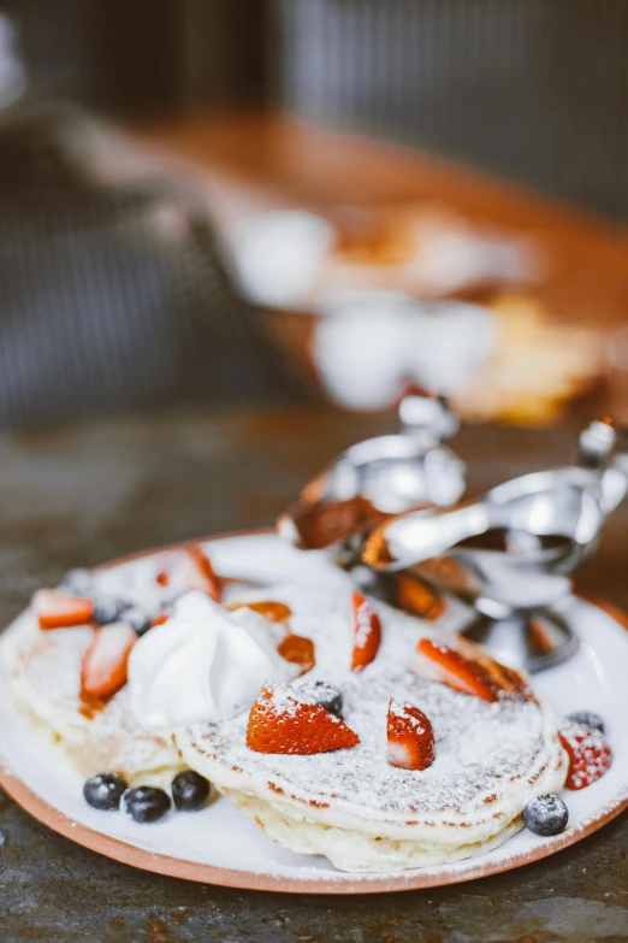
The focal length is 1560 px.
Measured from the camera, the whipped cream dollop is 560 millimetres away.
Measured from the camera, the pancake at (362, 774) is 521 millimetres away.
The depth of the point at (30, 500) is 798 millimetres.
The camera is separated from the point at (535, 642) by 614 millimetres.
